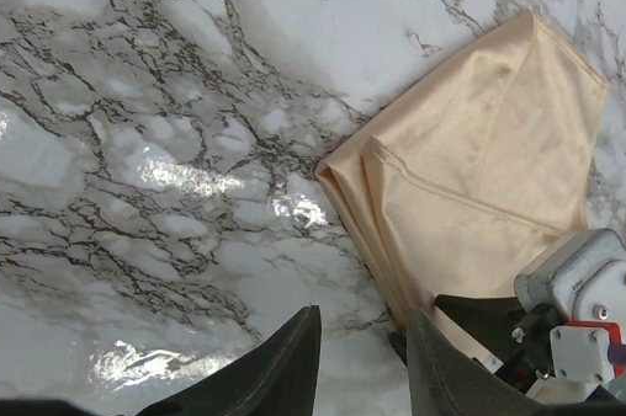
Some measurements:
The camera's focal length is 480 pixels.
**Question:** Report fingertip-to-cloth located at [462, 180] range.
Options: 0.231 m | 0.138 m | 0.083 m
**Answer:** 0.231 m

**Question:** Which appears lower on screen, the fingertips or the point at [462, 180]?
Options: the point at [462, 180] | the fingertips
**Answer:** the fingertips

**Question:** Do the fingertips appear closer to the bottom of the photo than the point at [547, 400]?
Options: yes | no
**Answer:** no

